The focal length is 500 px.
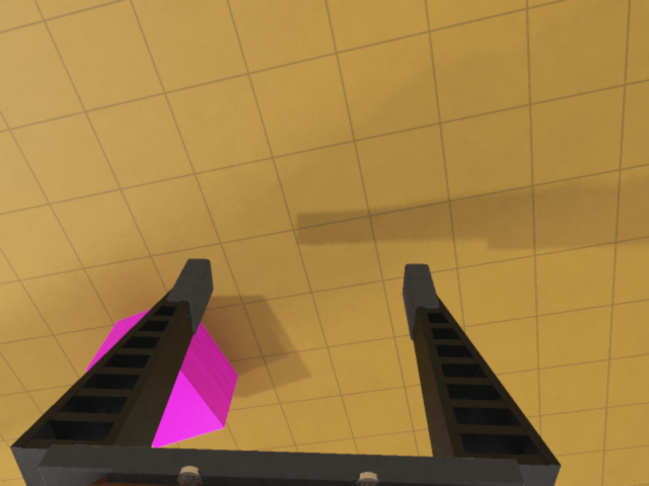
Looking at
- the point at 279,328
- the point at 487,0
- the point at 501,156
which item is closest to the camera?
the point at 487,0

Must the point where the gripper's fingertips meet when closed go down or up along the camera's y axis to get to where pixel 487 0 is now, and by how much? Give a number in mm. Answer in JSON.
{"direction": "up", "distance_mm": 89}

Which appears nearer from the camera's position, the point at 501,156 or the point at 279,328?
the point at 501,156

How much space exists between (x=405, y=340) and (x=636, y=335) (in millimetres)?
101

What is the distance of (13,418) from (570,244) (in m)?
0.284

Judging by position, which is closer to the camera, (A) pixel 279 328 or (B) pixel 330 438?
(A) pixel 279 328

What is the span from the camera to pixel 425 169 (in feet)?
0.615

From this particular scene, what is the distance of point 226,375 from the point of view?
23.2 cm

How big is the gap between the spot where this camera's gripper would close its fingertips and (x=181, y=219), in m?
0.061

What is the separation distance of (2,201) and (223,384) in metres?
0.119

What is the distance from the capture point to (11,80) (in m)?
0.178

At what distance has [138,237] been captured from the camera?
20.7 centimetres

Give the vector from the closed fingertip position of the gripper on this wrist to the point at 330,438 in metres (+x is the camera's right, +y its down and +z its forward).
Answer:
(0.009, 0.090, 0.084)

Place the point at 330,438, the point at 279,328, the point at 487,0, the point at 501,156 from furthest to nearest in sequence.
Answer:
the point at 330,438 → the point at 279,328 → the point at 501,156 → the point at 487,0

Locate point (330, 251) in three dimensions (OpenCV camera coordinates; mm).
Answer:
(2, 4, 206)

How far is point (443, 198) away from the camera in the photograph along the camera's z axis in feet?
0.633

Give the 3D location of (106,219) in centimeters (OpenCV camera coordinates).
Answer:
(-8.8, -1.0, 20.3)

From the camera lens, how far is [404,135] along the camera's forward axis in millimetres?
181

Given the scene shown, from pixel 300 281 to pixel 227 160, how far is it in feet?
0.197

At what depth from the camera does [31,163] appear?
0.632 feet

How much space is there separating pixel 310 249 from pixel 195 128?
6.5 cm

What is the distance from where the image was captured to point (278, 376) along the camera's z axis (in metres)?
0.241

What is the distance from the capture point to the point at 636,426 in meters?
0.247

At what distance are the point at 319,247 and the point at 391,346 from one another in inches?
2.40

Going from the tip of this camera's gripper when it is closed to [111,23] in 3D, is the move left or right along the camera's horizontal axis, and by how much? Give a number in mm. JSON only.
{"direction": "left", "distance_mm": 65}

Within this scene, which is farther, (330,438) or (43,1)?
(330,438)

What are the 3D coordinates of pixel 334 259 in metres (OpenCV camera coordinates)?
(0.004, 0.007, 0.208)
